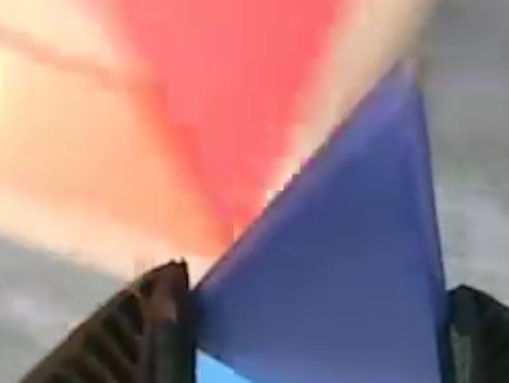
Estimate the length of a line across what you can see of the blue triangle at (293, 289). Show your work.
Actual span ≈ 3.3 cm
Opposite edges: (197, 297), (443, 277)
Apparent span = sqrt((443 - 197)^2 + (297 - 277)^2) = 247 px
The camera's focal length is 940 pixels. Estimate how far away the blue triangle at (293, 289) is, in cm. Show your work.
Distance from the camera = focal length * actual span / apparent span = 940 * 3.3 / 247 = 12.6 cm
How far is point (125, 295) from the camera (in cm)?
11.8
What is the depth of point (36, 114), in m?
0.147
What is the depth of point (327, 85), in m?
0.146
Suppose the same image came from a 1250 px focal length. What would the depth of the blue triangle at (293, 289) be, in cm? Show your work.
Distance from the camera = focal length * actual span / apparent span = 1250 * 3.3 / 247 = 16.7 cm
